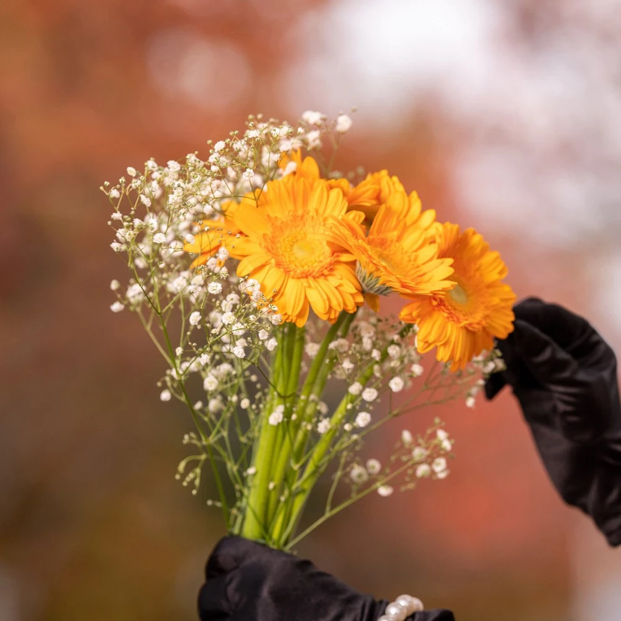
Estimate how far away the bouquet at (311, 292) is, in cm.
135.6
